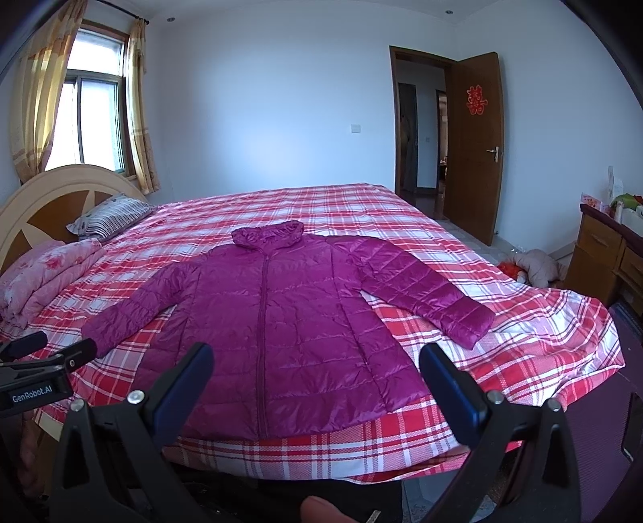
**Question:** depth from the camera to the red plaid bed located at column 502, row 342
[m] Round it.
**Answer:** 0.3 m.

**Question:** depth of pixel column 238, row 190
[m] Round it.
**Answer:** 2.4 m.

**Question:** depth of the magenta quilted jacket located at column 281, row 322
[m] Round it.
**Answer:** 0.4 m.

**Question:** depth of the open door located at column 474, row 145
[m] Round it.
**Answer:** 1.9 m.

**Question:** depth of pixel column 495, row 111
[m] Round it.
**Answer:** 1.4 m.

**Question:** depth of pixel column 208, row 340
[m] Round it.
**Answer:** 0.4 m.

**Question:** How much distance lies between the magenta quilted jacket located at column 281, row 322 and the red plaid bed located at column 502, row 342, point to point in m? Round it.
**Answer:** 0.4 m.

